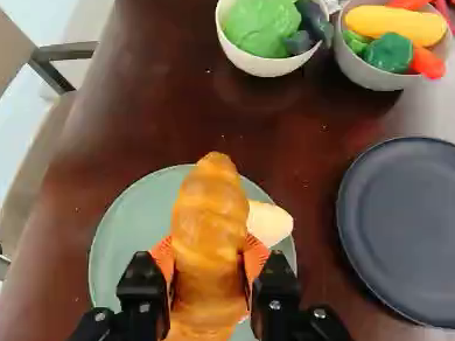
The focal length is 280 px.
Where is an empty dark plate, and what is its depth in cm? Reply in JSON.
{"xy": [432, 232], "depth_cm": 36.8}
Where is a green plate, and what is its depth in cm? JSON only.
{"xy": [120, 248], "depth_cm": 36.3}
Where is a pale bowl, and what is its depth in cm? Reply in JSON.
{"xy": [260, 61], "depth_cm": 38.9}
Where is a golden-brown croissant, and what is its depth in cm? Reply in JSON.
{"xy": [208, 225], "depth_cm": 15.9}
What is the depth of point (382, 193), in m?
0.384
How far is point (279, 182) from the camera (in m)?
0.396
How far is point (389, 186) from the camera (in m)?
0.386
